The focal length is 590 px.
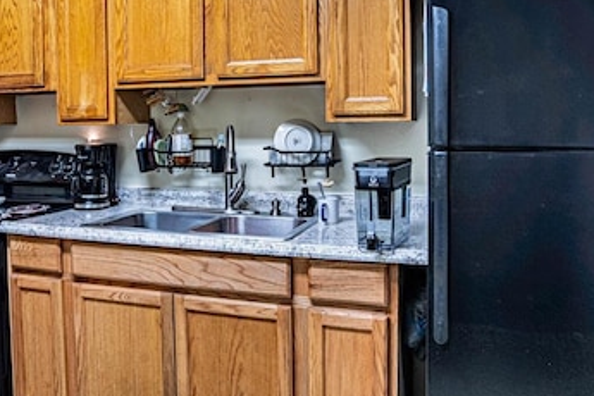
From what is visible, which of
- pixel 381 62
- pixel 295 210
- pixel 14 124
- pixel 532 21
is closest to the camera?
pixel 532 21

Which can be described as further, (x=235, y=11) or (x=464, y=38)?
(x=235, y=11)

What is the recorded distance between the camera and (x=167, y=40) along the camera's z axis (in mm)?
2365

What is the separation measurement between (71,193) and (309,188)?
117cm

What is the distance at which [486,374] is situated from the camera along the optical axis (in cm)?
161

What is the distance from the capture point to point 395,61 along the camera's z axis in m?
2.09

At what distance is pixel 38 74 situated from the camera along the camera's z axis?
259cm

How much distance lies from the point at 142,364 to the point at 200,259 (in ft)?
1.61

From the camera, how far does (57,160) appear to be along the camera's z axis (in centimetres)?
284

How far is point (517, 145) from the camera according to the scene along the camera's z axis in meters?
1.52

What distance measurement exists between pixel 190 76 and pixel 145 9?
0.36 metres

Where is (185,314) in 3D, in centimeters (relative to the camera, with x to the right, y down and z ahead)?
(-41, 41, 214)

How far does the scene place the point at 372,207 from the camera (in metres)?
1.90

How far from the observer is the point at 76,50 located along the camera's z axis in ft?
8.25

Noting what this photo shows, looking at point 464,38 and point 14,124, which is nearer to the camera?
point 464,38

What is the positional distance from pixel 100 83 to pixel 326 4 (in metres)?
1.05

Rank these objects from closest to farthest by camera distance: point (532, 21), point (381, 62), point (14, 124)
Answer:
point (532, 21), point (381, 62), point (14, 124)

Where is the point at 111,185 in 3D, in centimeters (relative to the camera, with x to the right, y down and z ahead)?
(-90, -6, 280)

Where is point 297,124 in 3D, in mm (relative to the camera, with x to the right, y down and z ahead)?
(-2, -308, 2436)

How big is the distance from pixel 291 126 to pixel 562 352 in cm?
130

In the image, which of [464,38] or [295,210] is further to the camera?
[295,210]

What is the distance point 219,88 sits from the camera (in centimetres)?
258

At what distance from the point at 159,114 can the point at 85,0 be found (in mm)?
610
